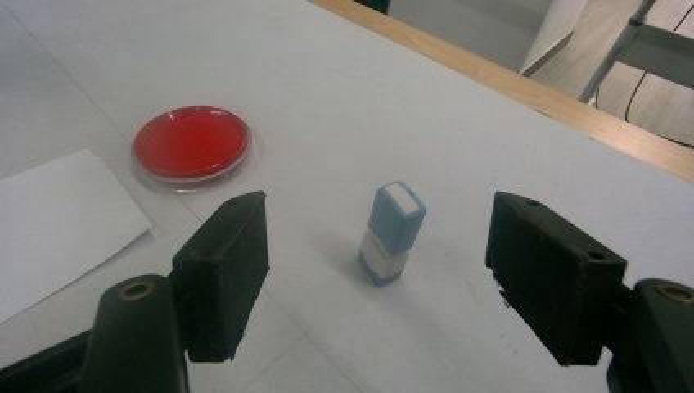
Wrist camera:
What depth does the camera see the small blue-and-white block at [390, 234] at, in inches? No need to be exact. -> The small blue-and-white block at [390, 234] sits about 7 in away.
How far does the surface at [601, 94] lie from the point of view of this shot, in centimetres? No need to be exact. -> Its depth is about 167 cm.
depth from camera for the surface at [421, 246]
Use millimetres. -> Around 222 mm.
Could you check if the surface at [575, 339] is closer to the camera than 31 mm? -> No.
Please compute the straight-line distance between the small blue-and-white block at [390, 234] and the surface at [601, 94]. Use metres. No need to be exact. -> Close to 1.97 m.
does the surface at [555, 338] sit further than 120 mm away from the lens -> No.
